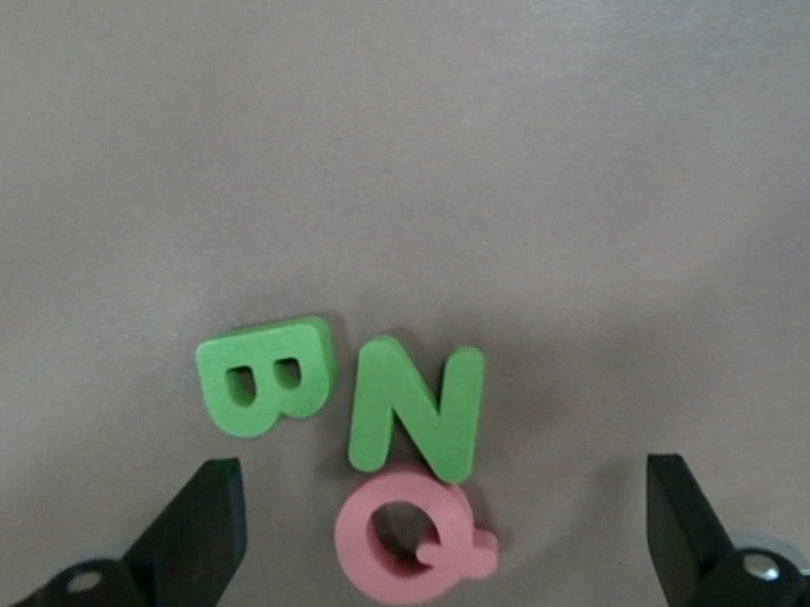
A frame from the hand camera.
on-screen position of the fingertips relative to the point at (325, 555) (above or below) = above
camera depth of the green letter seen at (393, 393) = 163 mm
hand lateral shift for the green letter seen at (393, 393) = 12 mm left
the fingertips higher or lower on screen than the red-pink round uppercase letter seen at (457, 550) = higher
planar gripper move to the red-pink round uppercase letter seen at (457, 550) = 3 mm right, then 19 mm down
